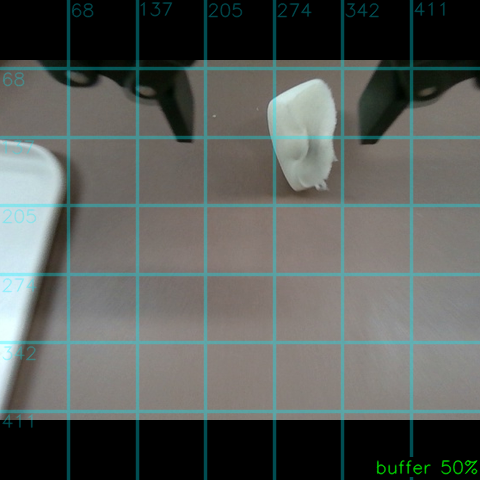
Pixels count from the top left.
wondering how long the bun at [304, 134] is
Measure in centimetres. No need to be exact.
Estimated 7 centimetres.
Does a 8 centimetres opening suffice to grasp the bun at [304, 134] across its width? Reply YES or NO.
YES
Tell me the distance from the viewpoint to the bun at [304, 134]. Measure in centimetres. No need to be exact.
That's 21 centimetres.
